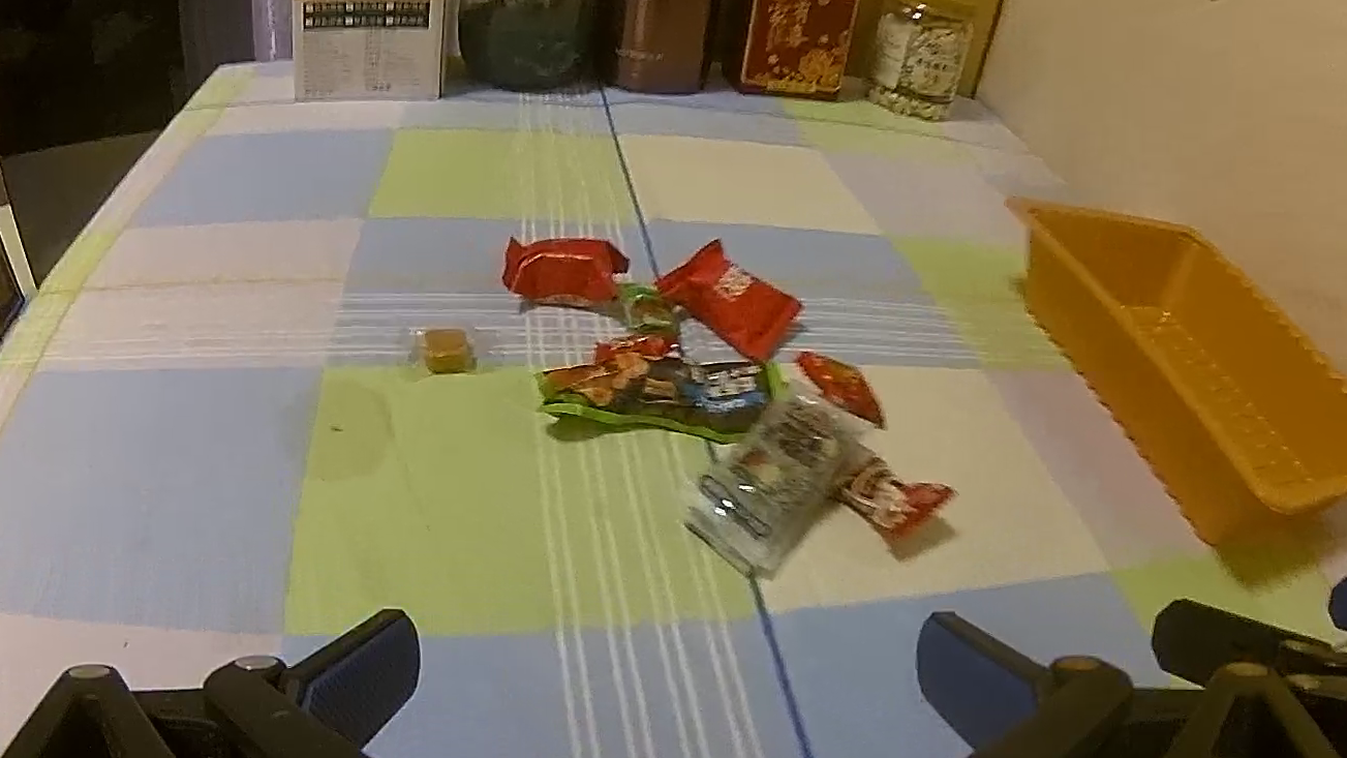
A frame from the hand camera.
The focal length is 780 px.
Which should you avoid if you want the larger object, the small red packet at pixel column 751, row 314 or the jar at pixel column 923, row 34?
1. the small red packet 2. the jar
1. the small red packet
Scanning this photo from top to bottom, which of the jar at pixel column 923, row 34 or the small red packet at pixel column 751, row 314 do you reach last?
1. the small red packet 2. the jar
1. the small red packet
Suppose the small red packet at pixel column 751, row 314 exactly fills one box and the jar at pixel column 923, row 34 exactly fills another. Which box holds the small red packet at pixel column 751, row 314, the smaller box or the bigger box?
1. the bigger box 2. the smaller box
2. the smaller box
